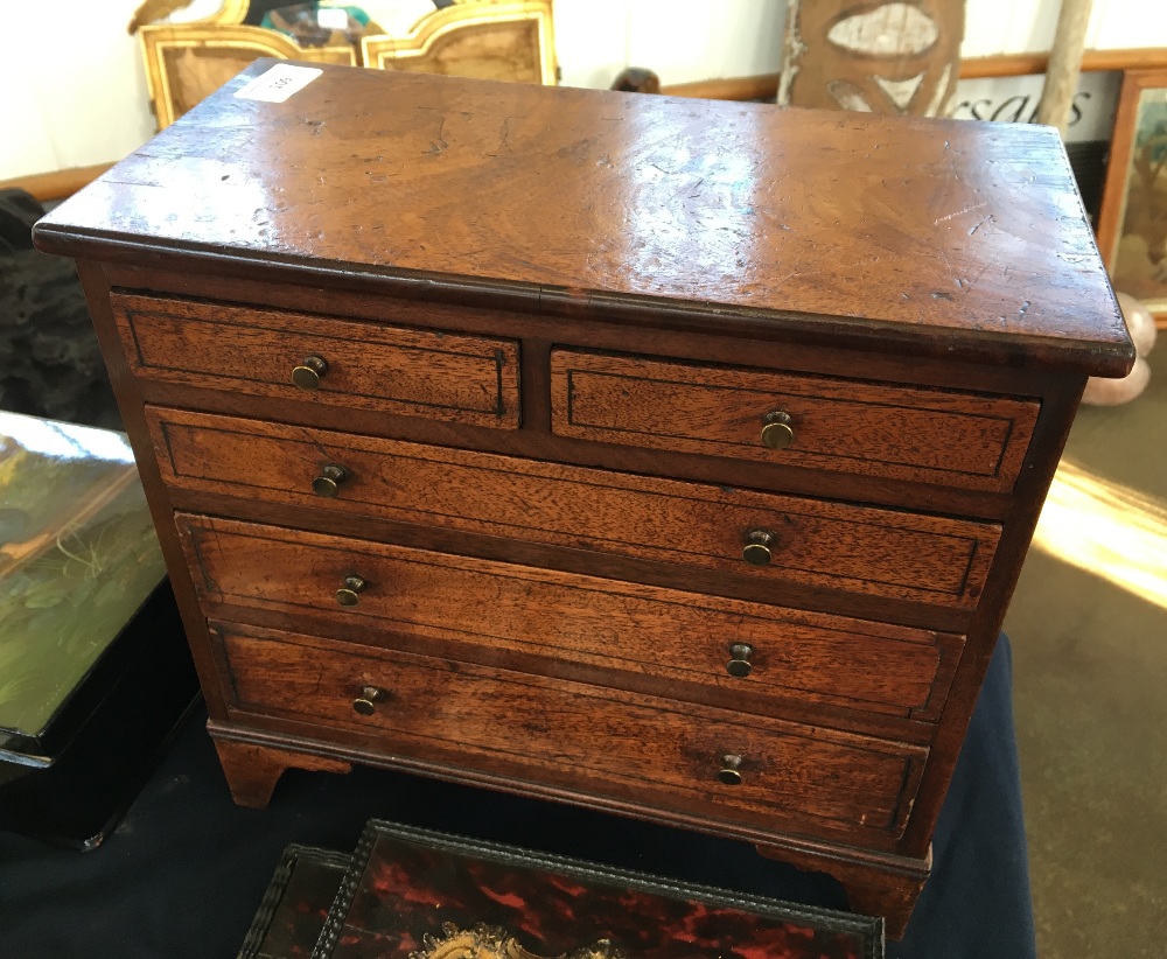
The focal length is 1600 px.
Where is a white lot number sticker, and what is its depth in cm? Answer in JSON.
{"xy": [279, 83], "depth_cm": 61.8}
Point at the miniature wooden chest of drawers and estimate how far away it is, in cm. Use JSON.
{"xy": [600, 438], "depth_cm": 52.4}
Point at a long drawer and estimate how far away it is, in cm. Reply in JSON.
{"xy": [585, 506], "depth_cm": 54.5}
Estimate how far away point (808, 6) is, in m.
0.87
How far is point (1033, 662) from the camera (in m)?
0.84
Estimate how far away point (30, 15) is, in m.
0.80
